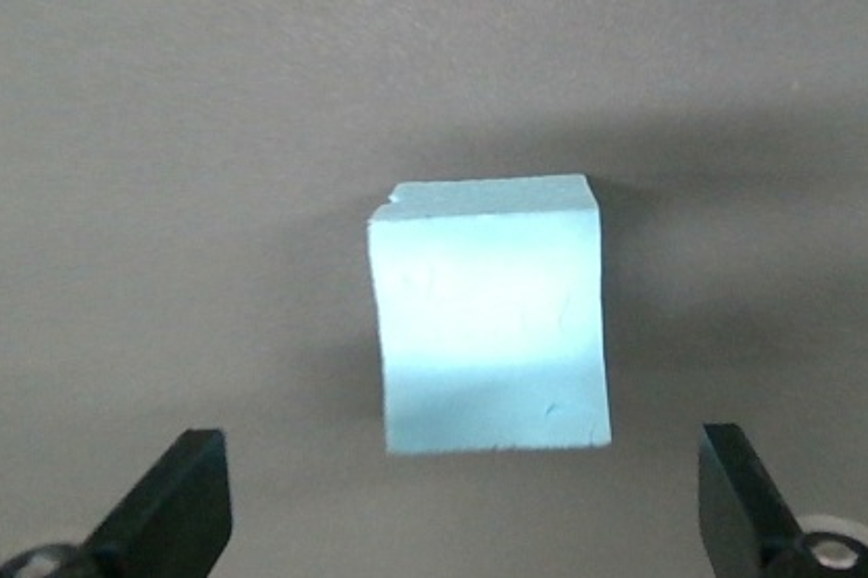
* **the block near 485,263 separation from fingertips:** 50 mm
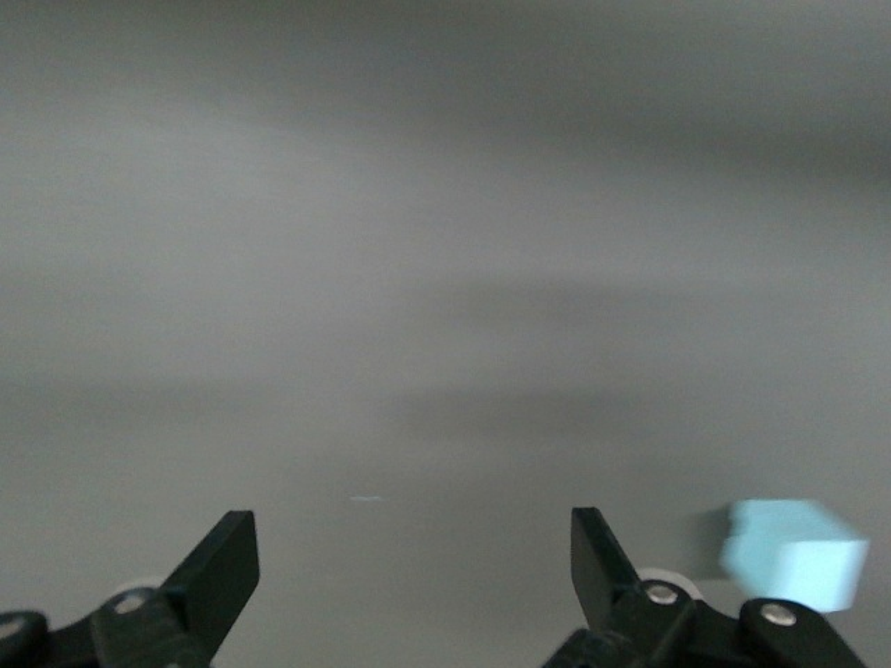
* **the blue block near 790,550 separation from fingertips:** 368 mm
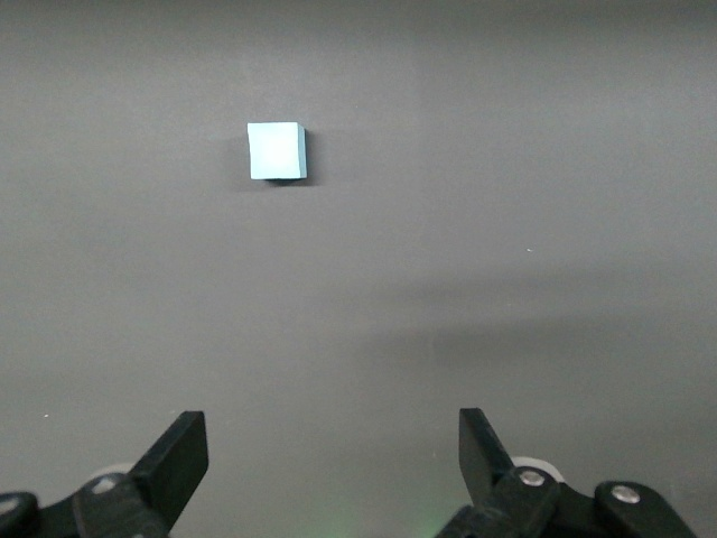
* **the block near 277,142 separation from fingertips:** 399 mm
